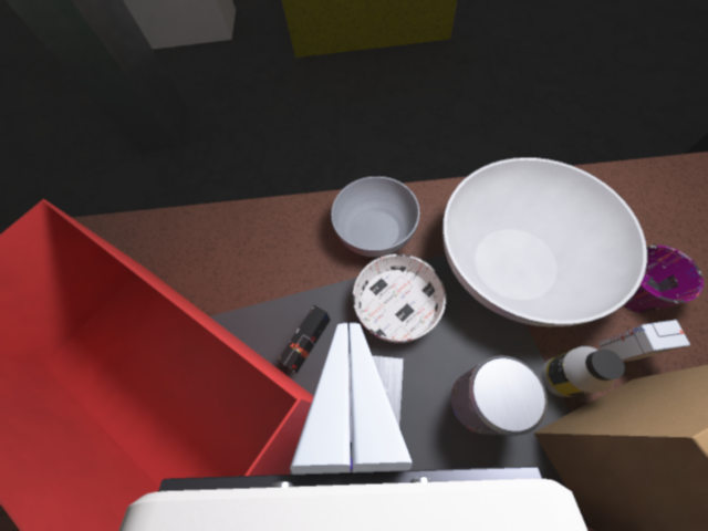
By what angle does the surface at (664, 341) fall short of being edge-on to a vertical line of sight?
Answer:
90°
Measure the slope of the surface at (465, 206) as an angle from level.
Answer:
61°
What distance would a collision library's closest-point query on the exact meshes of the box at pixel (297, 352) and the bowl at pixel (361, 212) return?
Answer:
9.6 centimetres
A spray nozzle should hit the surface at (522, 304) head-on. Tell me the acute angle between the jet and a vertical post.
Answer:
39°
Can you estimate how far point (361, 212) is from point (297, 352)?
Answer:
24.7 centimetres
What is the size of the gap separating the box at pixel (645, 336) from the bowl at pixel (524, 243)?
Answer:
2.9 centimetres
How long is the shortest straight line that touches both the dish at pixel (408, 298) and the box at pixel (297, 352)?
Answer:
3.8 centimetres
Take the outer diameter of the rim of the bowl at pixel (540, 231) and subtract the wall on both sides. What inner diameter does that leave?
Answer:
22.8 centimetres
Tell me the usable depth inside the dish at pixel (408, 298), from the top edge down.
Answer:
3.4 centimetres
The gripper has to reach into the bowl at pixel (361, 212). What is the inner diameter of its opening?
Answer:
12.4 centimetres
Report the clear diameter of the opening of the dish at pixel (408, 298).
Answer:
11.8 centimetres
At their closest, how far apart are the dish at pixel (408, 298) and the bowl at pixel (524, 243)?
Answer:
2.1 centimetres
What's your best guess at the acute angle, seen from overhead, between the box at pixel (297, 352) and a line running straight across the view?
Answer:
59°
